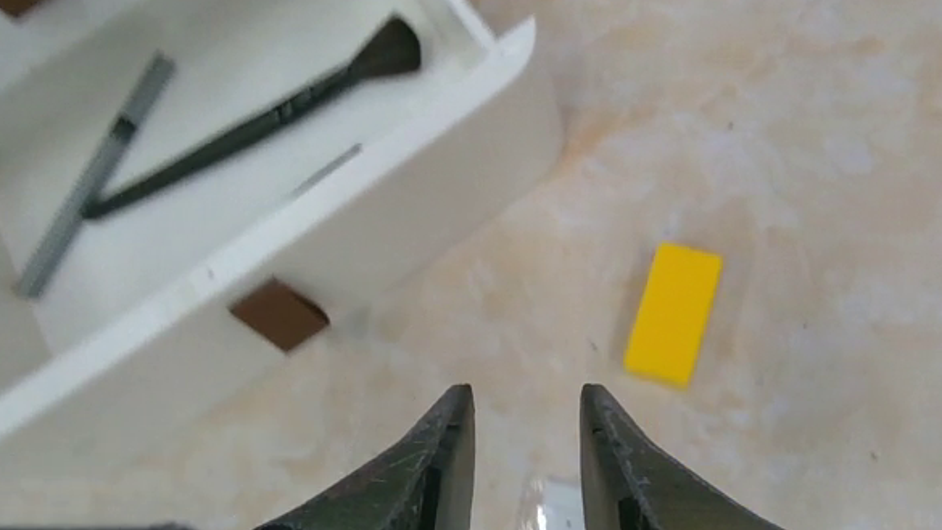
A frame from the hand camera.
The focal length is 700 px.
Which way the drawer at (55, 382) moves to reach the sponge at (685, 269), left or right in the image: right.
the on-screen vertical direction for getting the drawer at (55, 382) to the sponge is up
